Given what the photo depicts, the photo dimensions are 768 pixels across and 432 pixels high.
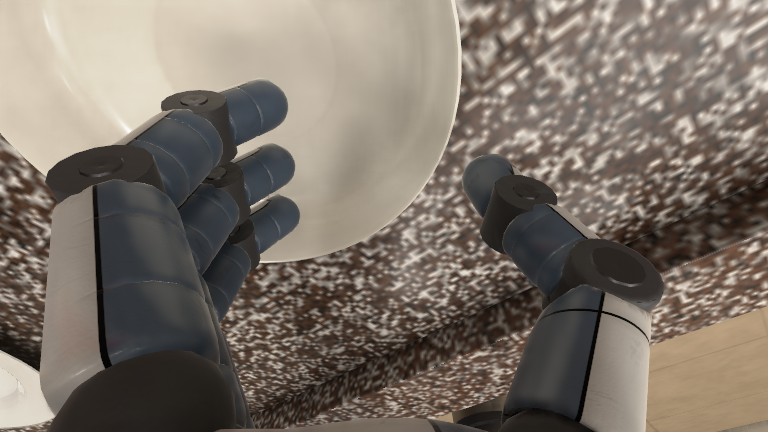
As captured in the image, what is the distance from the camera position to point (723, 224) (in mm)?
245

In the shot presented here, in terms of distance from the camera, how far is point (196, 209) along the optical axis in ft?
0.318

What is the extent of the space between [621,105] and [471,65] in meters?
0.094

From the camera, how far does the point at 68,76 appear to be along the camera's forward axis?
172 mm

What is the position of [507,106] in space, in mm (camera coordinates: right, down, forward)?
(71, -63, 208)

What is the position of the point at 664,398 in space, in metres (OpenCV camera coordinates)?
(2.048, 1.332, 2.625)

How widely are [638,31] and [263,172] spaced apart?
0.198m

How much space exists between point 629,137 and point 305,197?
0.204m

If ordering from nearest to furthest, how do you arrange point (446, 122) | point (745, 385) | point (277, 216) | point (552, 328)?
point (552, 328), point (277, 216), point (446, 122), point (745, 385)

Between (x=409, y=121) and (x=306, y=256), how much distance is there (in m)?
0.096

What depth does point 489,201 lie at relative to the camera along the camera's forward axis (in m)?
0.118

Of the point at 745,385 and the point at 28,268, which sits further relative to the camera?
the point at 745,385

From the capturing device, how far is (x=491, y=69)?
0.636 ft

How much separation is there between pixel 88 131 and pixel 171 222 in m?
0.168

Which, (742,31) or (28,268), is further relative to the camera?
(28,268)

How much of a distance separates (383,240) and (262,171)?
16.5cm

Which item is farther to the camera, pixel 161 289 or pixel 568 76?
pixel 568 76

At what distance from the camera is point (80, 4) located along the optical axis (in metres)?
0.158

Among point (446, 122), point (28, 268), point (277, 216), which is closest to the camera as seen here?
point (277, 216)

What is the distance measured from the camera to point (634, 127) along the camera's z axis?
0.714ft

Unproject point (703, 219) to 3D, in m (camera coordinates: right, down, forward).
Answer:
(0.227, 0.002, 0.255)

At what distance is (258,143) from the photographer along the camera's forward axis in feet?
0.695

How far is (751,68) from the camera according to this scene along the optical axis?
0.196 metres
